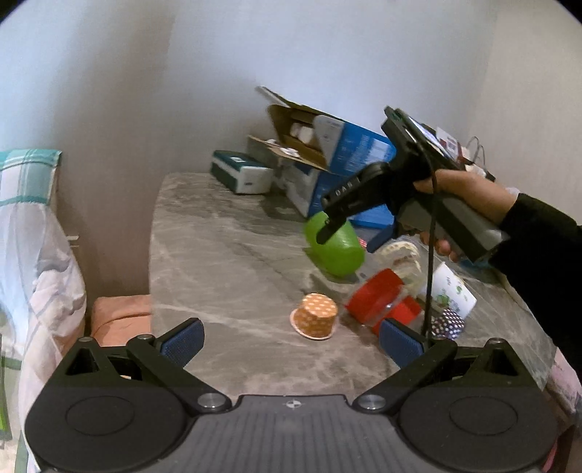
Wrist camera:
grip width for the orange dotted paper cup near <315, 316>: 0.045 meters
Distance (the green cup near <337, 247>, the orange dotted paper cup near <315, 316>): 0.128 meters
the orange dotted paper cup near <315, 316> camera distance: 0.260 meters
